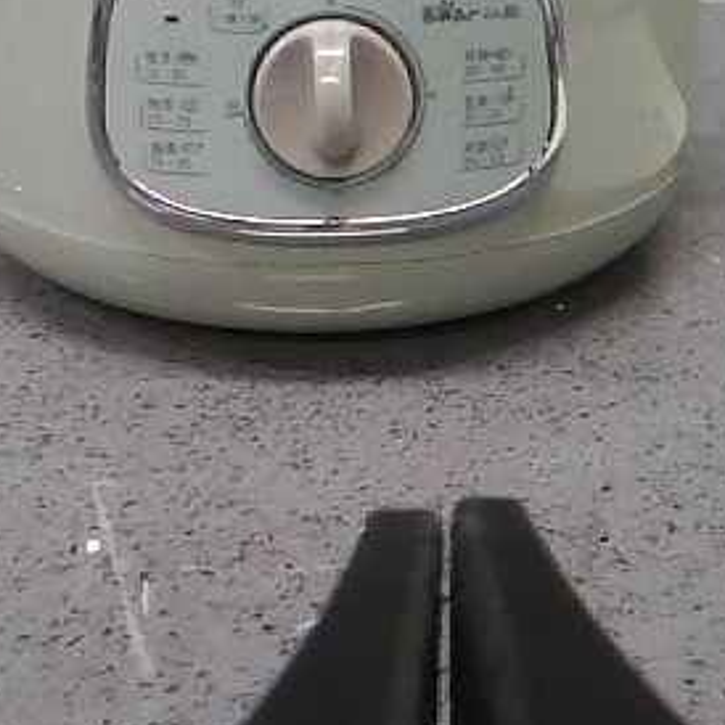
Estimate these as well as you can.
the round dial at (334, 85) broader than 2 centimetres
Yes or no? Yes.
